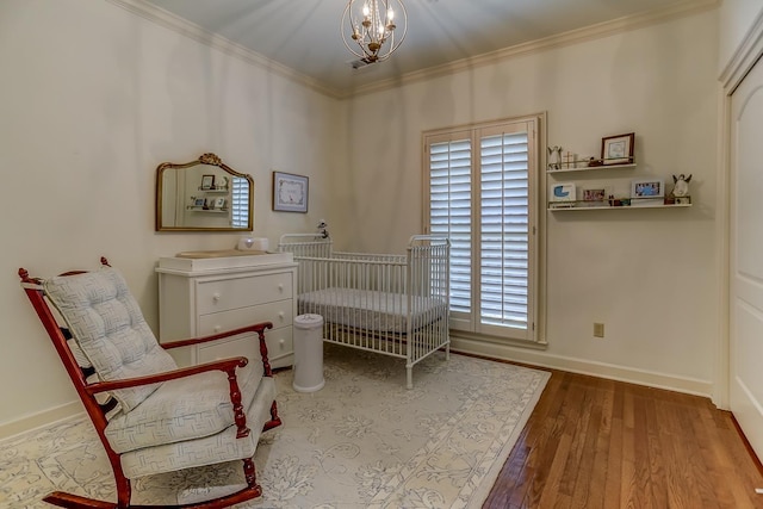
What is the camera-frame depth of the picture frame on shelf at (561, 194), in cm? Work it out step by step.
Edges: (549, 195), (576, 195)
Actual span parallel to the image plane: about 21.3 cm
Span in pixels = 576 - 549 = 27 px
Focal length: about 370 px
Distance = focal length * actual span / span in pixels = 370 * 21.3 / 27 = 291.9 cm
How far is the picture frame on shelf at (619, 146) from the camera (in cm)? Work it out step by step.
Edges: (600, 148), (634, 148)
Actual span parallel to the image plane: about 24.2 cm
Span in pixels = 634 - 600 = 34 px
Distance = focal length * actual span / span in pixels = 370 * 24.2 / 34 = 263.4 cm
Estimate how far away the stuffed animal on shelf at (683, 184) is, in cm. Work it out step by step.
Edges: (681, 174), (681, 197)
Actual span parallel to the image plane: about 16.1 cm
Span in pixels = 197 - 174 = 23 px
Distance = focal length * actual span / span in pixels = 370 * 16.1 / 23 = 259.0 cm
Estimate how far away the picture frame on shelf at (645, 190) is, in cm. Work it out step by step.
Edges: (631, 189), (664, 189)
Actual span parallel to the image plane: about 23.3 cm
Span in pixels = 664 - 631 = 33 px
Distance = focal length * actual span / span in pixels = 370 * 23.3 / 33 = 261.2 cm
